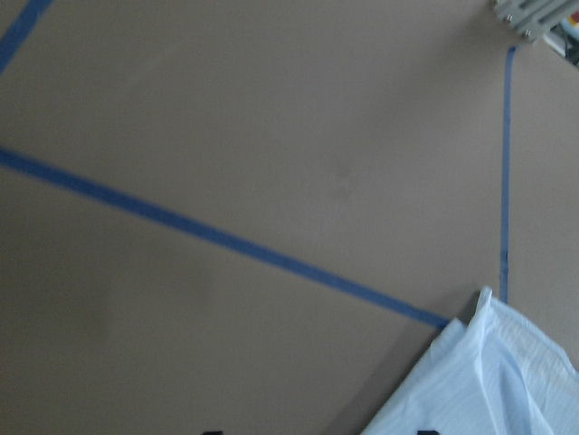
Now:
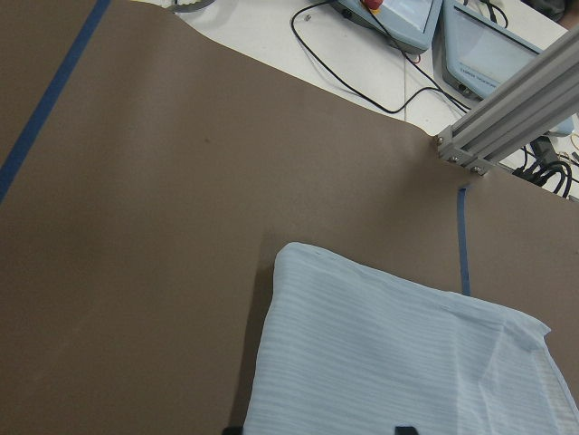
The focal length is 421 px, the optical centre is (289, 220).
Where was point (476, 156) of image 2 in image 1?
[530, 17]
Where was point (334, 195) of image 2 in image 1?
[397, 17]
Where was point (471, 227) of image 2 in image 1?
[516, 85]
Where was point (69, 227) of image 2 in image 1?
out of view
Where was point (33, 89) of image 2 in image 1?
out of view
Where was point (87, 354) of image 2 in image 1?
[176, 75]
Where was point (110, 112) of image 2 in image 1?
out of view
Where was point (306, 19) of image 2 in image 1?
out of view
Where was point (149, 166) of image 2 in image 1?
out of view
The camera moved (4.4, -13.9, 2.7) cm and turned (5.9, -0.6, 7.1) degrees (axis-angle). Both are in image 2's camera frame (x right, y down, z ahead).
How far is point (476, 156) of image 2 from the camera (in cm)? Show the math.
Match in image 1: (530, 17)
Lens distortion: small
Corrected for the turn = (530, 17) rotated by (-5.9, 0.6, -7.1) degrees = (501, 40)
Parallax in y = 40 − 156 = -116 px
Pixels from centre = 40 − 220 = -180 px
Depth = (focal length × move down − pixels from centre × move ahead) / parallax = (421 × (-13.9) − (-180) × 2.7) / (-116) = (-5851.9 − (-486)) / (-116) = -5365.9 / (-116) = 46.3 cm
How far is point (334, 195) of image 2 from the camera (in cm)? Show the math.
Match in image 1: (397, 17)
Lens distortion: small
Corrected for the turn = (397, 17) rotated by (-5.9, 0.6, -7.1) degrees = (375, 56)
Parallax in y = 56 − 195 = -139 px
Pixels from centre = 56 − 220 = -164 px
Depth = (focal length × move down − pixels from centre × move ahead) / parallax = (421 × (-13.9) − (-164) × 2.7) / (-139) = (-5851.9 − (-442.8)) / (-139) = -5409.1 / (-139) = 38.9 cm
